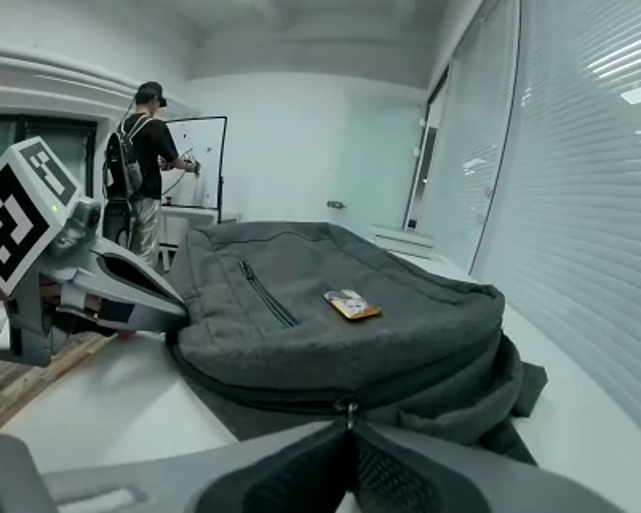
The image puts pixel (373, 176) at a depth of 2.72 m.
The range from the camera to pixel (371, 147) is 2.67 m.
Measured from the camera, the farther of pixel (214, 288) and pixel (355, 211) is pixel (355, 211).
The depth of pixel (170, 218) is 2.90 m.
